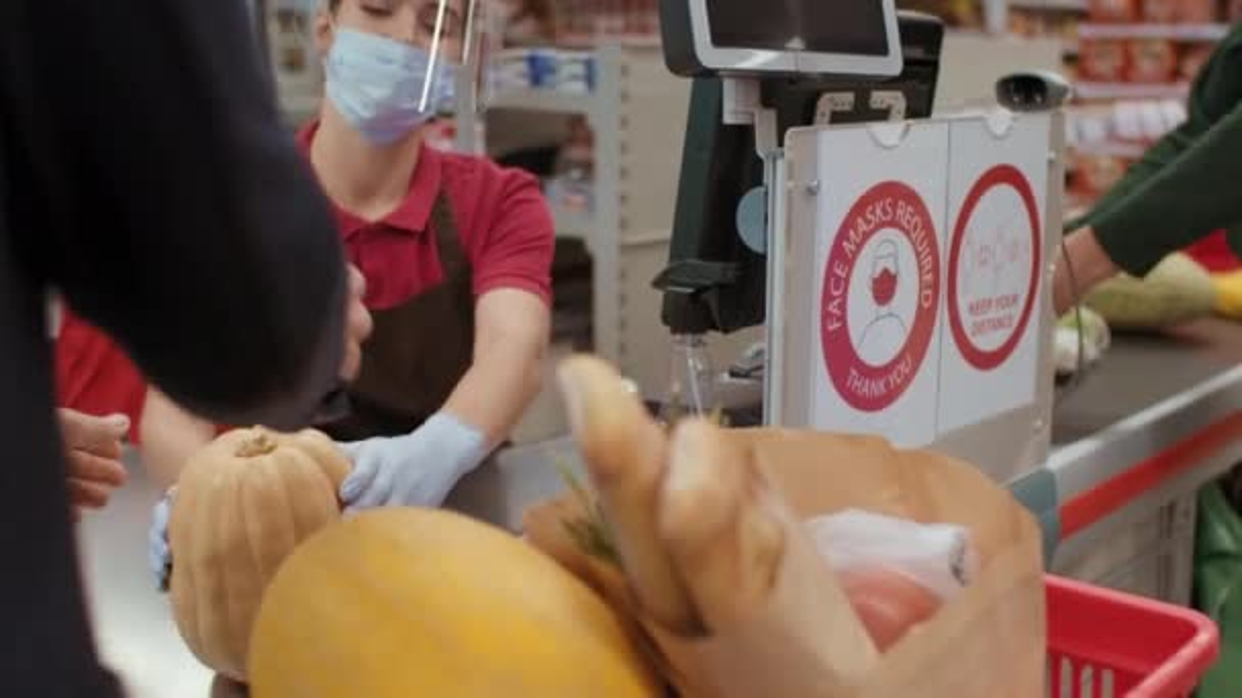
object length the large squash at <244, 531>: 0.6 ft
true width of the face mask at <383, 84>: 0.5 ft
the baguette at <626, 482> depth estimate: 4.5 ft
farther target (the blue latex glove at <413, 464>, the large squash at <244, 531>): the blue latex glove
